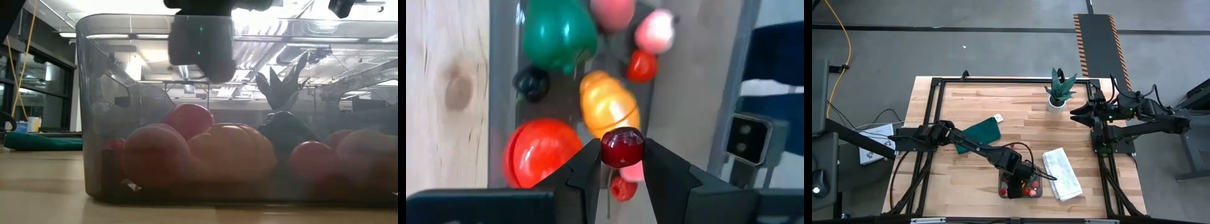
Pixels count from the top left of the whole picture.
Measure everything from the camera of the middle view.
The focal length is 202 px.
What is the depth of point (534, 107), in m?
0.169
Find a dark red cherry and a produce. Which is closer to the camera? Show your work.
Dark red cherry: at (622, 147), depth ≈ 9.8 cm
Produce: at (606, 104), depth ≈ 14.9 cm
Depths: 9.8 < 14.9
Closer: dark red cherry
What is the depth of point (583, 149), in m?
0.090
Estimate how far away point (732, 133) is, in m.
0.206
